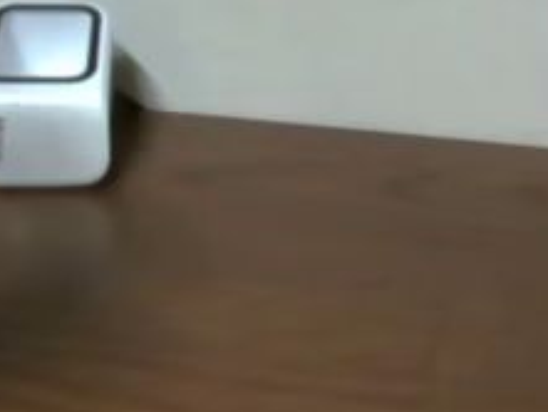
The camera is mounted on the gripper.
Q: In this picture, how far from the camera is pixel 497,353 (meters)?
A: The distance from the camera to pixel 497,353 comes out to 0.379 metres.
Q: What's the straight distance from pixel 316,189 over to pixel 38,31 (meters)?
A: Pixel 38,31 lies at a distance from pixel 316,189 of about 0.205 metres.
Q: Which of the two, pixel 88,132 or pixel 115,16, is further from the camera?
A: Between pixel 115,16 and pixel 88,132, the one that lies farther from the camera is pixel 115,16.
